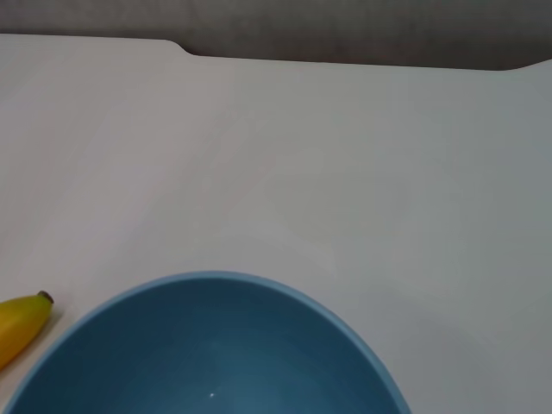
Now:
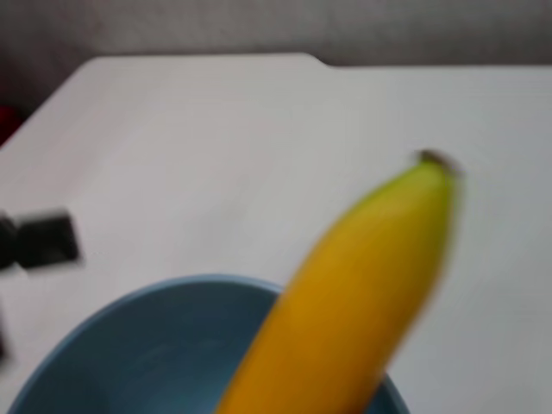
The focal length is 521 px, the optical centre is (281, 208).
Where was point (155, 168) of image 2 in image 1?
[12, 143]
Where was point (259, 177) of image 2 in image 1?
[113, 153]
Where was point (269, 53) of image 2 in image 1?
[137, 36]
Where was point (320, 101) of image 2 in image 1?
[178, 85]
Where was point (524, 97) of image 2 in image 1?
[348, 92]
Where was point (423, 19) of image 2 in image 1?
[273, 16]
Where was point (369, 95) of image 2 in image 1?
[223, 82]
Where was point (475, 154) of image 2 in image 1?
[302, 139]
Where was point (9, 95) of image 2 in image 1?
out of view
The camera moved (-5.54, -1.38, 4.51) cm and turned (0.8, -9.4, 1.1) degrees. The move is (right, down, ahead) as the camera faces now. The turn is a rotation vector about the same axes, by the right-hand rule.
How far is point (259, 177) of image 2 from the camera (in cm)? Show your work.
Same point in image 1: (113, 153)
Lens distortion: small
With the camera's turn undone = (113, 153) rotated by (-0.8, 9.4, -1.1) degrees = (203, 165)
Parallax in x = 203 - 259 = -56 px
Pixels from centre = 203 - 281 = -78 px
Depth = (focal length · move right - pixels from centre · move ahead) / parallax = (521 · (-5.54) - (-78) · 4.51) / (-56) = (-2886.34 - (-351.78)) / (-56) = -2534.56 / (-56) = 45.3 cm
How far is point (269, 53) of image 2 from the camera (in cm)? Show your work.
Same point in image 1: (137, 36)
Lens distortion: small
With the camera's turn undone = (137, 36) rotated by (-0.8, 9.4, -1.1) degrees = (223, 51)
Parallax in x = 223 - 269 = -46 px
Pixels from centre = 223 - 281 = -58 px
Depth = (focal length · move right - pixels from centre · move ahead) / parallax = (521 · (-5.54) - (-58) · 4.51) / (-46) = (-2886.34 - (-261.58)) / (-46) = -2624.76 / (-46) = 57.1 cm
